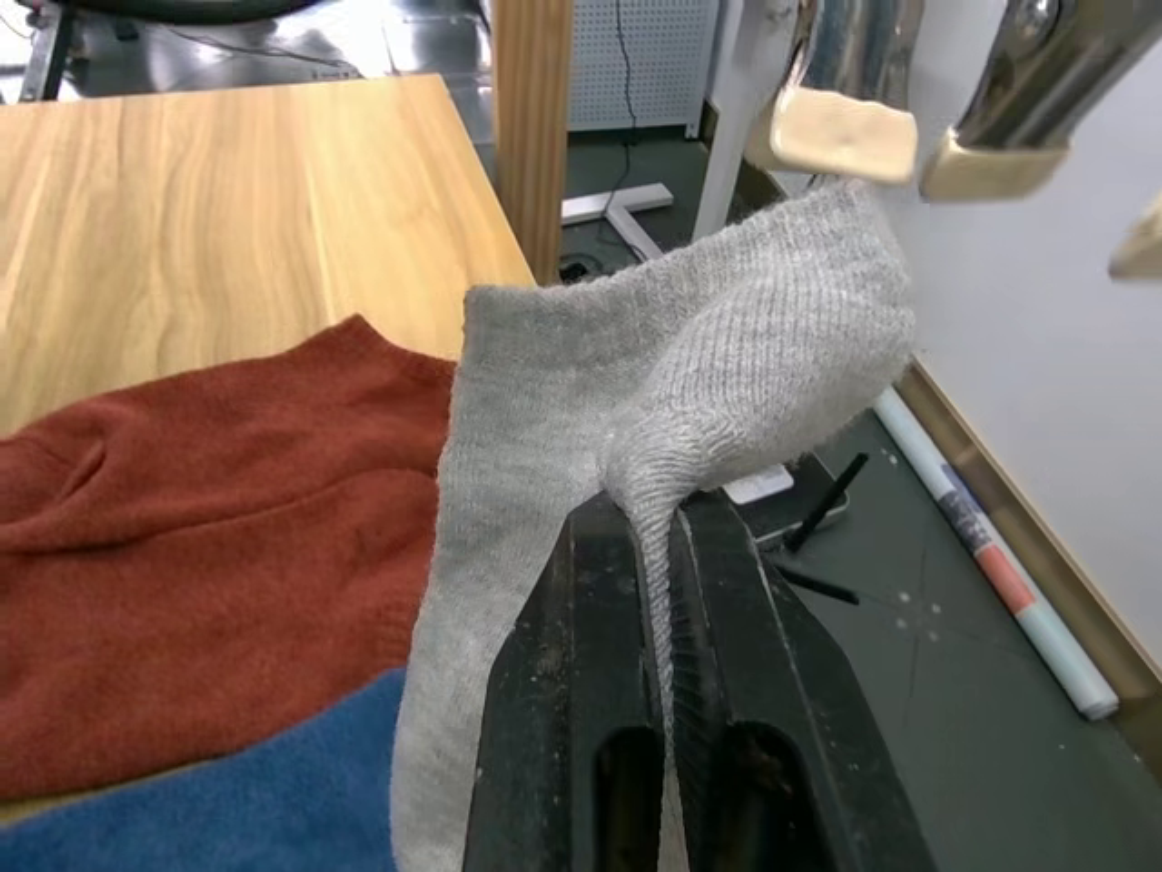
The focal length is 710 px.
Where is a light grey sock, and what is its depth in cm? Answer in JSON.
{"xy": [687, 371], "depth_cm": 9.7}
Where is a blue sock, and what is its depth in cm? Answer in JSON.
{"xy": [296, 803], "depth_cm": 19.5}
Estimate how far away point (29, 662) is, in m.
0.210
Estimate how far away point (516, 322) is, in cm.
12.1
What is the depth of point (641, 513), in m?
0.082
